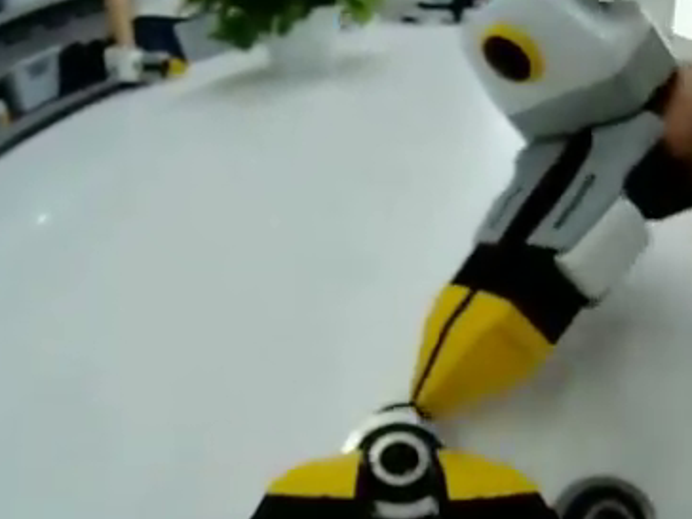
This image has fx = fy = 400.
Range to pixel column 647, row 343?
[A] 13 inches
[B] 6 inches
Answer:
[B] 6 inches
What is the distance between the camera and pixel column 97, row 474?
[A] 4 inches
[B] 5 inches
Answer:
[B] 5 inches
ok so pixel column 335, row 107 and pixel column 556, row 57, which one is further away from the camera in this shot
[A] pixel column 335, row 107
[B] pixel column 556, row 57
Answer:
[A] pixel column 335, row 107
